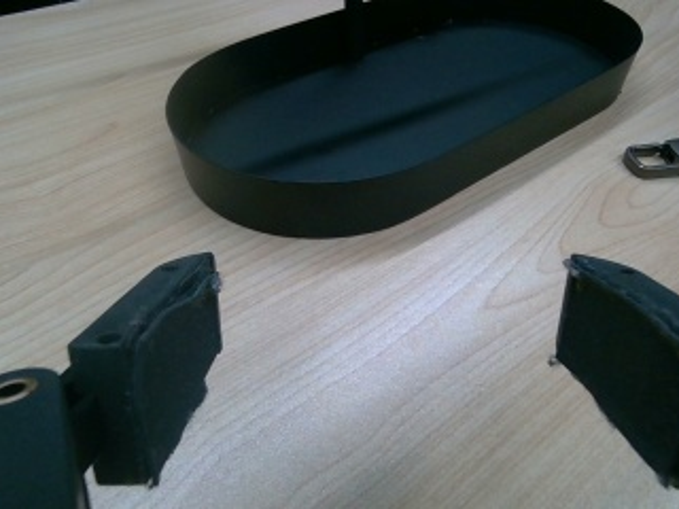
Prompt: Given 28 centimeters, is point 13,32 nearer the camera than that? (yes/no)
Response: No.

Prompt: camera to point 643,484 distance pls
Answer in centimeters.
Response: 13.0 centimeters.

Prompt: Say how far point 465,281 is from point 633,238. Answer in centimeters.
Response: 8.0 centimeters.

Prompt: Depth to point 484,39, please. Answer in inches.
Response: 13.2 inches.

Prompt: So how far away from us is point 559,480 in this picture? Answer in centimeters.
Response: 13.2 centimeters.

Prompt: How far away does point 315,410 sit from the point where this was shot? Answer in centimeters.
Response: 14.8 centimeters.

